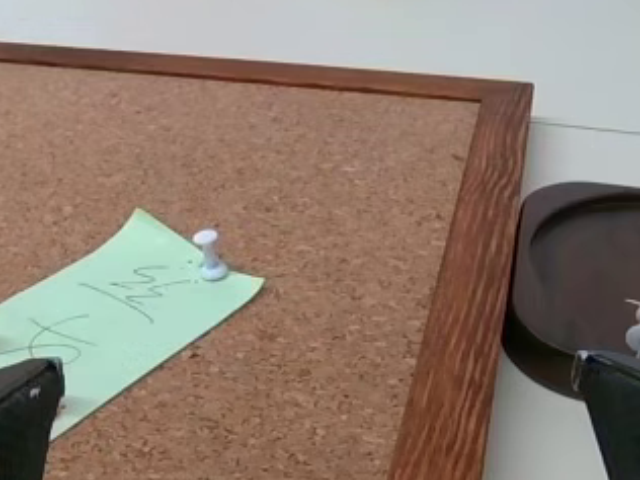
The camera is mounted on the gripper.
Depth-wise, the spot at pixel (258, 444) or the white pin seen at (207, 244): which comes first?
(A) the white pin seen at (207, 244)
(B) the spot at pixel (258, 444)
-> B
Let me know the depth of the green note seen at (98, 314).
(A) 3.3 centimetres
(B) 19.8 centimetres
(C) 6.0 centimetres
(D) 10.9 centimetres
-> B
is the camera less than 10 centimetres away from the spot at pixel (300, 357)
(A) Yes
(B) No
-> B
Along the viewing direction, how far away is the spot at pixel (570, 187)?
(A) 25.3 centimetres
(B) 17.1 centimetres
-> A
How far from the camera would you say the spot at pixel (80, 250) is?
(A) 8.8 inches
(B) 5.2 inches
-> A
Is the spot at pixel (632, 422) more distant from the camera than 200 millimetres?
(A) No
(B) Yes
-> A
